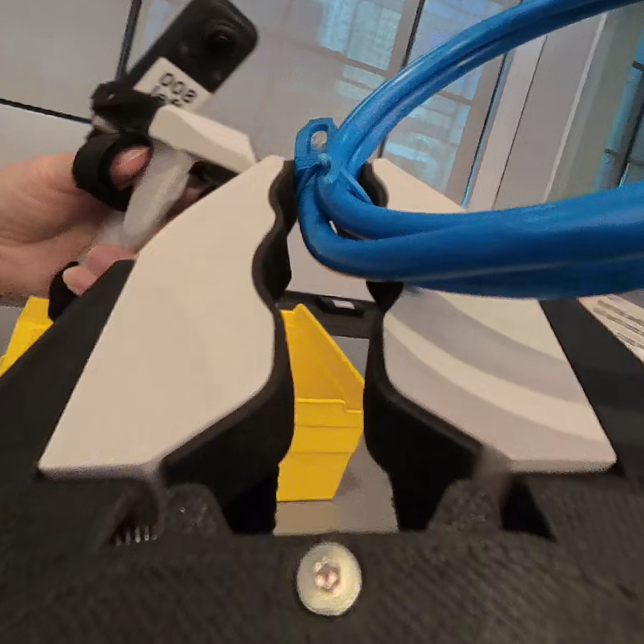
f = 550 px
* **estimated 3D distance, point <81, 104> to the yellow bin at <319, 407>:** 266 cm
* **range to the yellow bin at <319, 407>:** 47 cm
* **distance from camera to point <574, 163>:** 336 cm
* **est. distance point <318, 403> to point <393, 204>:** 37 cm
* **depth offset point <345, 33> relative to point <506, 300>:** 279 cm
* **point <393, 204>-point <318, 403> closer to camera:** Point <393, 204>
